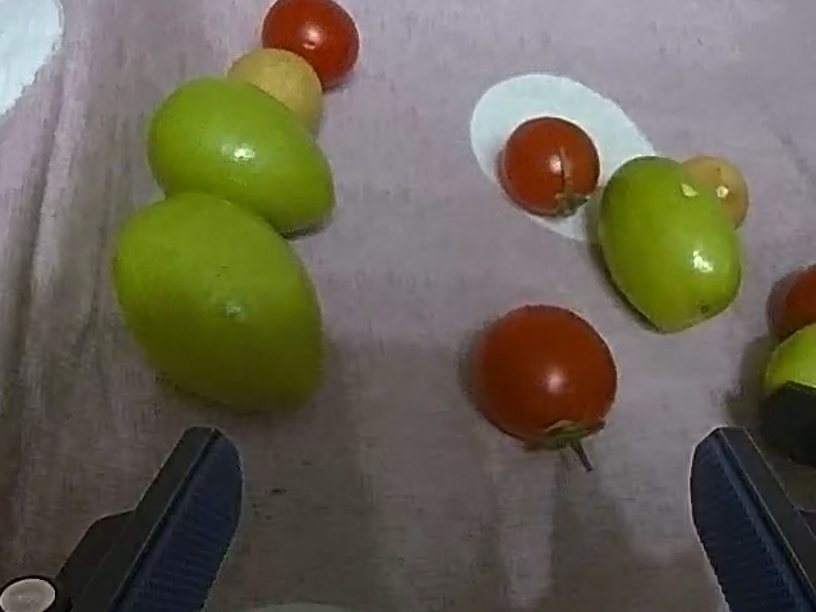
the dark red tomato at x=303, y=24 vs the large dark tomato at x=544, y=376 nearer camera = the large dark tomato
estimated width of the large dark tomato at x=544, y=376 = 33 millimetres
